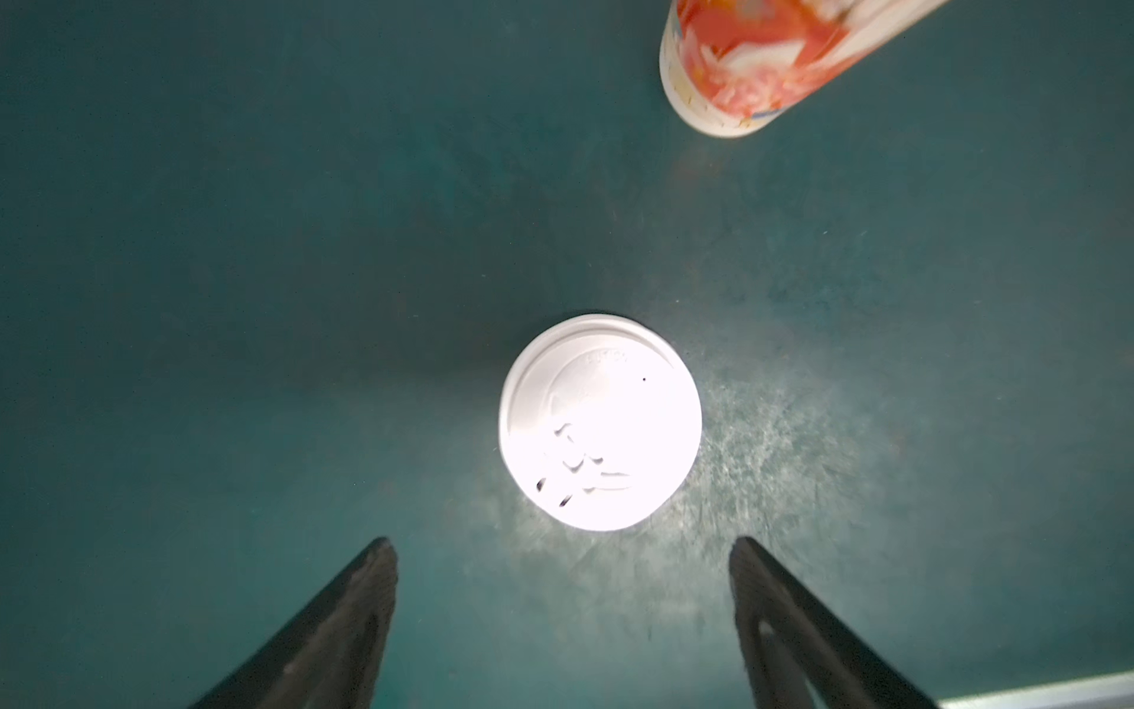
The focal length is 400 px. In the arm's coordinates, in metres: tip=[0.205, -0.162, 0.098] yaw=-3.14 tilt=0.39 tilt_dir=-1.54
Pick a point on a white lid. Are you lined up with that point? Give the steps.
White lid: at (600, 405)
Spot straight below the gripper: (564, 454)
Gap right in the image ≈ 0.016 m
Gap up in the image ≈ 0.021 m
Image right, in the arm's axes = (cos(yaw), sin(yaw)) = (cos(-3.14), sin(-3.14)) = (-1.000, -0.002)
Image up, in the arm's axes = (-sin(yaw), cos(yaw)) = (0.002, -1.000)
Move = gap right × image right + gap up × image up = 0.016 × (-1.000, -0.002) + 0.021 × (0.002, -1.000) = (-0.016, -0.021) m
Goal = tip + move = (0.205, -0.162) + (-0.016, -0.021) = (0.189, -0.183) m
Length of the move = √((-0.016)² + (-0.021)²) = 0.026 m
Lined up (within 0.02 m)? 0.026 ≥ 0.02, so no
